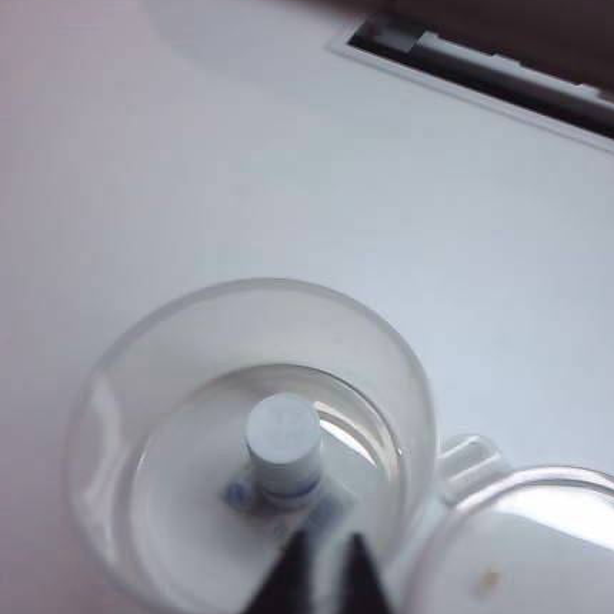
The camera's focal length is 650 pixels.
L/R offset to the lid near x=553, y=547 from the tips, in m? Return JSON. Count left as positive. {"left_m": -0.088}
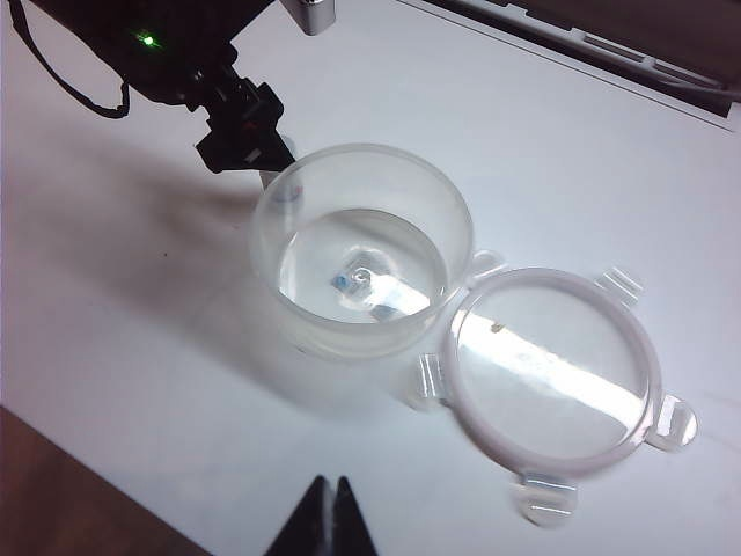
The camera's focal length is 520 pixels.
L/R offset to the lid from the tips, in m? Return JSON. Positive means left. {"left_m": -0.135}
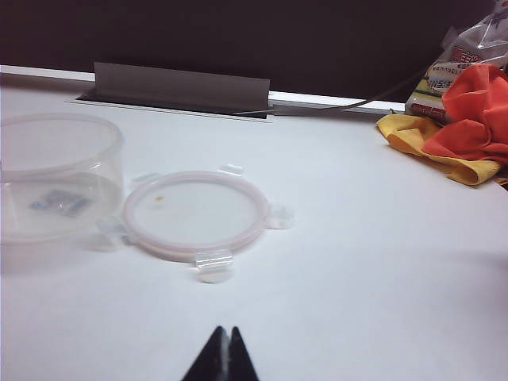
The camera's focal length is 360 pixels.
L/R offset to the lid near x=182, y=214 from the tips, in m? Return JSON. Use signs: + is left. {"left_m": 0.079}
